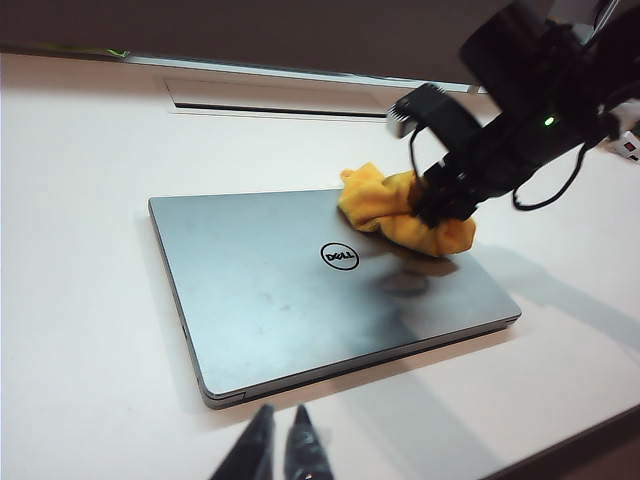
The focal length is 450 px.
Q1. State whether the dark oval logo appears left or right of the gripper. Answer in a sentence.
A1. The dark oval logo is positioned to the gripper's right.

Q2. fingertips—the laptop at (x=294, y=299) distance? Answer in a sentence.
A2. The gap between the jaw tips and the laptop is about 29.9cm.

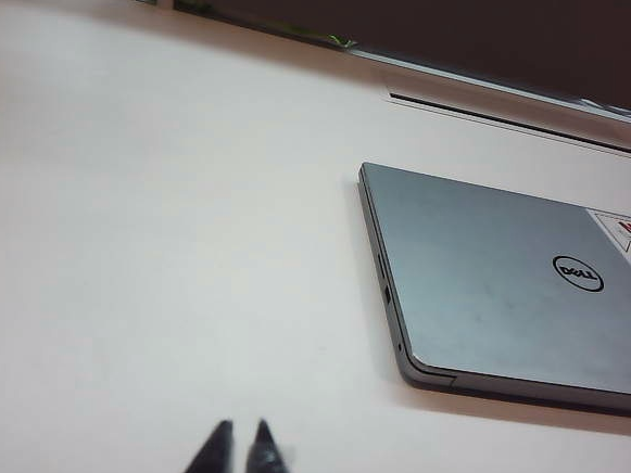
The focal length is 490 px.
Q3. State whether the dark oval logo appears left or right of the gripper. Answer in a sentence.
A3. The dark oval logo is positioned to the gripper's right.

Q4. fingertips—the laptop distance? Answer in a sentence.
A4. The gap between the jaw tips and the laptop is about 30.1cm.

